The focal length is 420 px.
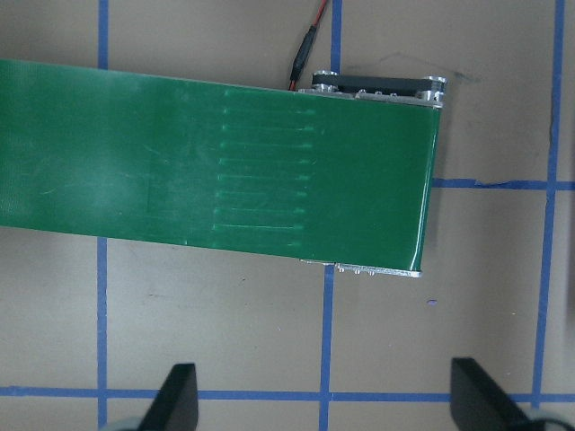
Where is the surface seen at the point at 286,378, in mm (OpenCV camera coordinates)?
(-7, 183, 458)

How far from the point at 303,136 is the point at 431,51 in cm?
17.9

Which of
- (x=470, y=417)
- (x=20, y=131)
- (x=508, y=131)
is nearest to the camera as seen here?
(x=470, y=417)

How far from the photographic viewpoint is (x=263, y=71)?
0.43 metres

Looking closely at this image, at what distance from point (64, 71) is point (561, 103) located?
0.50 m

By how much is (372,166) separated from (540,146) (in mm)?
206

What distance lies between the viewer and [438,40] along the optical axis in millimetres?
435

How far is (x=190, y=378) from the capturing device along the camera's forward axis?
0.14 meters

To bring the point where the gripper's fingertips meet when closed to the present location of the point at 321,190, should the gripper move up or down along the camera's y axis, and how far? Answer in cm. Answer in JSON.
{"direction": "up", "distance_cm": 8.0}

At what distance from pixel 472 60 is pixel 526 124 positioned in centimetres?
9.0

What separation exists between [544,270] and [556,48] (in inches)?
9.41

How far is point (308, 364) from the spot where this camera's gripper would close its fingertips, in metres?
0.32

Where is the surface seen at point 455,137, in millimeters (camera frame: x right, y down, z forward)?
(174, -80, 442)

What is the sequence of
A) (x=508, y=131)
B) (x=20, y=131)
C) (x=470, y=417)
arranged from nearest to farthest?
(x=470, y=417) → (x=20, y=131) → (x=508, y=131)

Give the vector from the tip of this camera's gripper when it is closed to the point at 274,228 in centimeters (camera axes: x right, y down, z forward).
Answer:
(-2.8, -4.6, 22.2)

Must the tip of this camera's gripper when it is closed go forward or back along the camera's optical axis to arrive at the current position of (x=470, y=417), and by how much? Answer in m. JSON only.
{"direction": "back", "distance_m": 0.030}

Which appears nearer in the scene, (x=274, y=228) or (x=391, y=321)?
(x=274, y=228)

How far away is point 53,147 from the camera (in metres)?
0.37

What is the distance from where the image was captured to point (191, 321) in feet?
1.48

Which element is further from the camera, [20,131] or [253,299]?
[253,299]

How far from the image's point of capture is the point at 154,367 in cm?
45.4

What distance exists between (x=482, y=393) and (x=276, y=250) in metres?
0.27

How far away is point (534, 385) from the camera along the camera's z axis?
0.46 meters

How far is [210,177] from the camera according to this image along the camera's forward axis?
1.242 ft

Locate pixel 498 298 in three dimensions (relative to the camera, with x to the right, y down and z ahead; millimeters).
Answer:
(226, 94, 456)

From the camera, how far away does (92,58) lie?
0.43 m

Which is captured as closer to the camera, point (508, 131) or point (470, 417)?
point (470, 417)
